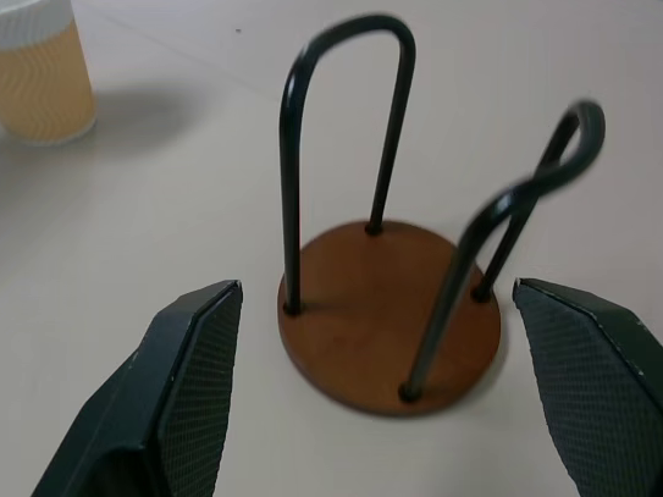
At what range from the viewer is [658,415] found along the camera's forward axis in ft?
0.200

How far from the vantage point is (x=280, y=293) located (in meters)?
0.234

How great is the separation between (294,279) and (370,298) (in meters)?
0.047

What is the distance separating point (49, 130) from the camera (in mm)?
284

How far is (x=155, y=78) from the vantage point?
34.9cm

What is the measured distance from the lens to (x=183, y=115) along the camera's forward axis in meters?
0.326

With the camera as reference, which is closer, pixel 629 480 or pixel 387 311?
pixel 629 480

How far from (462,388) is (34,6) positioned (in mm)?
275

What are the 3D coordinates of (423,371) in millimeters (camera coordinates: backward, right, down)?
(-180, 34, 46)

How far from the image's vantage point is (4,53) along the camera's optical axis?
0.792 ft

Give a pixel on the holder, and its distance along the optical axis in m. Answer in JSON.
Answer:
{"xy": [387, 318], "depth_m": 0.229}

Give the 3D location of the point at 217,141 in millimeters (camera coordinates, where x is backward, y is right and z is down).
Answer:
(-314, -74, -70)

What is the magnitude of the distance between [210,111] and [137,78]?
0.218 ft

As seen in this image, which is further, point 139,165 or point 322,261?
point 139,165

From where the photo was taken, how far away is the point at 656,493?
0.061m

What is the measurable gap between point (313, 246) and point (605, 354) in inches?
7.44

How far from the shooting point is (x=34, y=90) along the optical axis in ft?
0.859

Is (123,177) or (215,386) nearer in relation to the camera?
(215,386)
